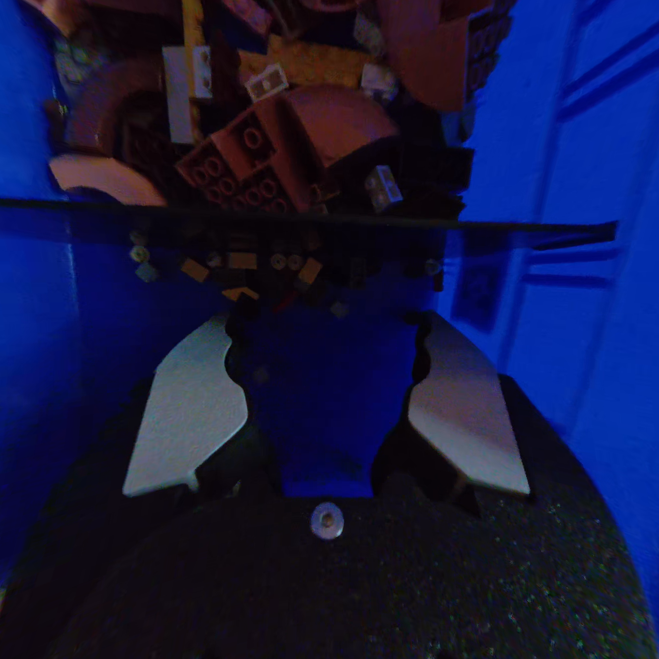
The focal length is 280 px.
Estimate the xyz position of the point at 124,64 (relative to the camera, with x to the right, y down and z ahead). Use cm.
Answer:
(-7.9, -10.2, 10.7)

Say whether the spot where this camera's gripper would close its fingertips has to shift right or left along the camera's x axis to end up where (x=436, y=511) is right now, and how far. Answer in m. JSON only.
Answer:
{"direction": "right", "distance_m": 0.021}

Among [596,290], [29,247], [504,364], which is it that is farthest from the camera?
[29,247]

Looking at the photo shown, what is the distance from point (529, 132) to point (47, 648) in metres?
0.158

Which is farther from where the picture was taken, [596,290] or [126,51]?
[126,51]

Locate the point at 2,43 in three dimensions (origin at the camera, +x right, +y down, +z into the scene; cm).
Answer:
(-12.1, -10.6, 10.2)

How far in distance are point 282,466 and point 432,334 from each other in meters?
0.116

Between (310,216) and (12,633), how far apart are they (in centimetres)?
8.5

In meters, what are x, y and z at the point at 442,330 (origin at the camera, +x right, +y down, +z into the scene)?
(0.043, 0.000, 0.106)

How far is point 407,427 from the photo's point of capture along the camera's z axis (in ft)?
0.232

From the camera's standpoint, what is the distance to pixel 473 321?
0.111 meters

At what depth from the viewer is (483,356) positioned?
94 millimetres

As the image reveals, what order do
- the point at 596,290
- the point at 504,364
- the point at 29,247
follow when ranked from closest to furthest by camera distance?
the point at 596,290
the point at 504,364
the point at 29,247

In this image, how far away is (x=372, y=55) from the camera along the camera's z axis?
0.371 ft

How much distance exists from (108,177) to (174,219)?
0.274ft

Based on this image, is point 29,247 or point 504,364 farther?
point 29,247

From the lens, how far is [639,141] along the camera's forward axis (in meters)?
0.060

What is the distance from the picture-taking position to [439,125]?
0.118 meters

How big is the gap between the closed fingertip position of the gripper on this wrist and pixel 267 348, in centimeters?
3.7

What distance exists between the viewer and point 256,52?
12.2 centimetres

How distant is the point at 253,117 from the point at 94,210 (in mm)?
74

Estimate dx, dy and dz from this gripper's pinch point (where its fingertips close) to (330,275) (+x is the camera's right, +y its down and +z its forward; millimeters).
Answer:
(2, -16, -7)

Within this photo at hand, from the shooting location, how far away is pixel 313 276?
131 millimetres

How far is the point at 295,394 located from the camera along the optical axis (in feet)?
0.498

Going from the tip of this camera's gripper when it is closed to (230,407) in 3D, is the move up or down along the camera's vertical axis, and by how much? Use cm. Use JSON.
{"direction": "down", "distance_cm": 3.1}

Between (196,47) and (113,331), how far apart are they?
130mm
